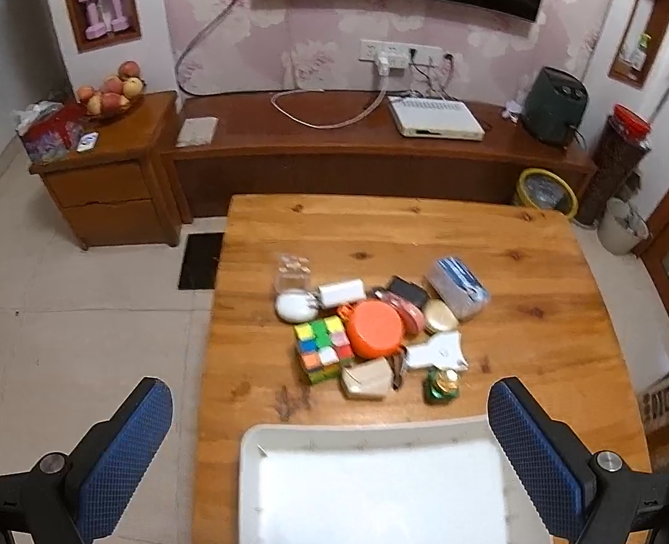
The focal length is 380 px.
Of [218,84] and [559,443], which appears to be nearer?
[559,443]

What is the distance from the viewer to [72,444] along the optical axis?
2.924 feet

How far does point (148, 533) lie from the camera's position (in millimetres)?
775

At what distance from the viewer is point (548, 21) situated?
113.6 centimetres

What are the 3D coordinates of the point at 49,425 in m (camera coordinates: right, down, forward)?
(-0.935, 0.506, 0.909)

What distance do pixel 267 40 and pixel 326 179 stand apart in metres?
0.596

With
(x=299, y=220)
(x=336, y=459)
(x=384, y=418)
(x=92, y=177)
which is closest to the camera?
(x=336, y=459)

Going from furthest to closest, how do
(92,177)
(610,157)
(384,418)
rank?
(610,157) → (92,177) → (384,418)

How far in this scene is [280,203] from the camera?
0.621 m

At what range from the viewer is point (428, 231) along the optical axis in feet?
2.002

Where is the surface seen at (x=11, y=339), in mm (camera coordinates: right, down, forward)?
(-1264, 263, 1065)

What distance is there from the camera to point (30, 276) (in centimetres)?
123.7

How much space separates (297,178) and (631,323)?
5.126 ft

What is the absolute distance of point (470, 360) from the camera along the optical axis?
481 mm

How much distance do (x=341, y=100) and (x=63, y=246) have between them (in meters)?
1.331

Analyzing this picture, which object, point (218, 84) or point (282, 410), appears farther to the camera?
point (218, 84)

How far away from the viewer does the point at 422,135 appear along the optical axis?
1.253 meters

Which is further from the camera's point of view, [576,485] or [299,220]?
[299,220]

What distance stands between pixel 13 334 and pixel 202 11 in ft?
4.691

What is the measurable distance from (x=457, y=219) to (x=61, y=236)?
1610 mm

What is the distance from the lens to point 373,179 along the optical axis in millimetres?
1350

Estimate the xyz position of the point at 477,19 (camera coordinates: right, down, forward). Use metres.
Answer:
(0.564, -0.989, 1.167)

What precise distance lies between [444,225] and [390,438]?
379mm
